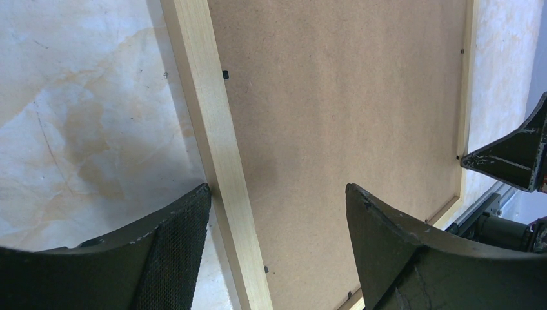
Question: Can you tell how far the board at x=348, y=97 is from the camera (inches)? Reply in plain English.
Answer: The z-distance from the camera to the board at x=348, y=97 is 8.1 in.

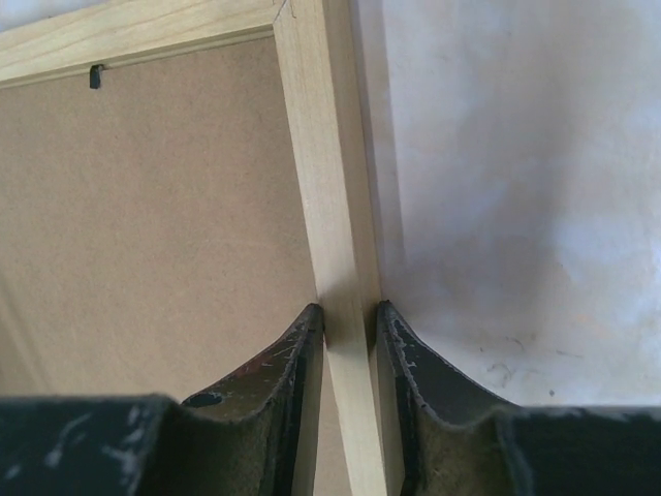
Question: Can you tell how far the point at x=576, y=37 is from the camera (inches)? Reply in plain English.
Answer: The z-distance from the camera to the point at x=576, y=37 is 3.8 in.

